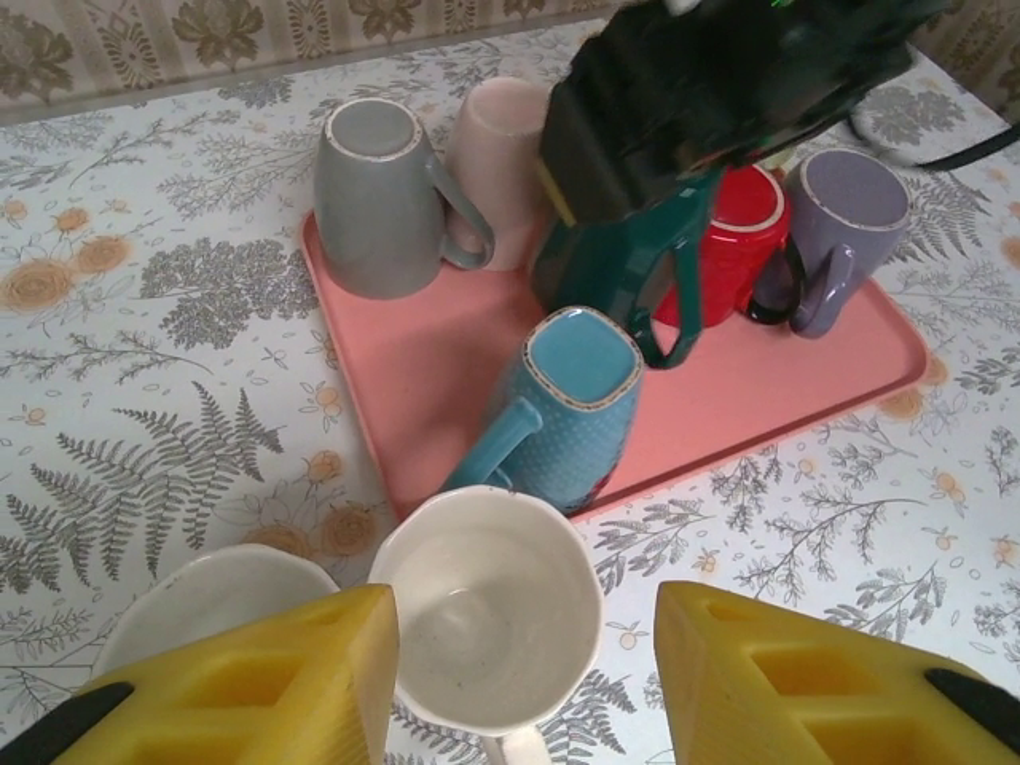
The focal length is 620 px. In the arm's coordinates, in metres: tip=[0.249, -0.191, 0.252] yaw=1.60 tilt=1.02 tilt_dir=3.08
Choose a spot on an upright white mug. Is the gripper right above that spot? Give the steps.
Upright white mug: at (488, 606)
Going straight down, the gripper lands at: (470, 701)
Error right in the picture ≈ 0.011 m
Error up in the picture ≈ 0.047 m
Picture right, in the arm's axes = (cos(yaw), sin(yaw)) = (cos(1.60), sin(1.60)) = (-0.029, 1.000)
Picture up, in the arm's axes = (-sin(yaw), cos(yaw)) = (-1.000, -0.029)
Move = error right × picture right + error up × picture up = 0.011 × (-0.029, 1.000) + 0.047 × (-1.000, -0.029) = (-0.047, 0.010) m
New position = tip + move = (0.249, -0.191) + (-0.047, 0.010) = (0.202, -0.181) m
Length of the move = √((-0.047)² + 0.010²) = 0.048 m
Lined up (within 0.02 m)? 0.048 ≥ 0.02, so no
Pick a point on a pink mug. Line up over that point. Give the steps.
Pink mug: at (499, 144)
Going straight down, the gripper lands at: (470, 701)
Error right in the picture ≈ 0.007 m
Error up in the picture ≈ 0.280 m
Picture right, in the arm's axes = (cos(yaw), sin(yaw)) = (cos(1.60), sin(1.60)) = (-0.029, 1.000)
Picture up, in the arm's axes = (-sin(yaw), cos(yaw)) = (-1.000, -0.029)
Move = error right × picture right + error up × picture up = 0.007 × (-0.029, 1.000) + 0.280 × (-1.000, -0.029) = (-0.280, -0.001) m
New position = tip + move = (0.249, -0.191) + (-0.280, -0.001) = (-0.031, -0.192) m
Length of the move = √((-0.280)² + (-0.001)²) = 0.280 m
Lined up to begin with (within 0.02 m)? 0.280 ≥ 0.02, so no
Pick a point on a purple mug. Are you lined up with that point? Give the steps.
Purple mug: at (845, 207)
Going straight down, the gripper lands at: (470, 701)
Error right in the picture ≈ 0.221 m
Error up in the picture ≈ 0.269 m
Picture right, in the arm's axes = (cos(yaw), sin(yaw)) = (cos(1.60), sin(1.60)) = (-0.029, 1.000)
Picture up, in the arm's axes = (-sin(yaw), cos(yaw)) = (-1.000, -0.029)
Move = error right × picture right + error up × picture up = 0.221 × (-0.029, 1.000) + 0.269 × (-1.000, -0.029) = (-0.275, 0.213) m
New position = tip + move = (0.249, -0.191) + (-0.275, 0.213) = (-0.026, 0.022) m
Length of the move = √((-0.275)² + 0.213²) = 0.348 m
Lined up (within 0.02 m)? 0.348 ≥ 0.02, so no
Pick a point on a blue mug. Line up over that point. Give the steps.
Blue mug: at (574, 399)
Going straight down, the gripper lands at: (470, 701)
Error right in the picture ≈ 0.040 m
Error up in the picture ≈ 0.115 m
Picture right, in the arm's axes = (cos(yaw), sin(yaw)) = (cos(1.60), sin(1.60)) = (-0.029, 1.000)
Picture up, in the arm's axes = (-sin(yaw), cos(yaw)) = (-1.000, -0.029)
Move = error right × picture right + error up × picture up = 0.040 × (-0.029, 1.000) + 0.115 × (-1.000, -0.029) = (-0.116, 0.037) m
New position = tip + move = (0.249, -0.191) + (-0.116, 0.037) = (0.133, -0.154) m
Length of the move = √((-0.116)² + 0.037²) = 0.122 m
Lined up to begin with (within 0.02 m)? 0.122 ≥ 0.02, so no
